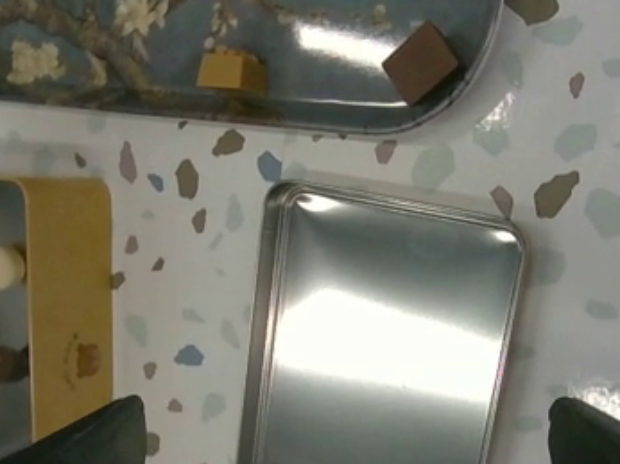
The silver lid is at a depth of 311 millimetres.
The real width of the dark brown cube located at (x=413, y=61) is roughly 24 millimetres.
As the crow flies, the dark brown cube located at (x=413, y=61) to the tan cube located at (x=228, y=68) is 83 millimetres.
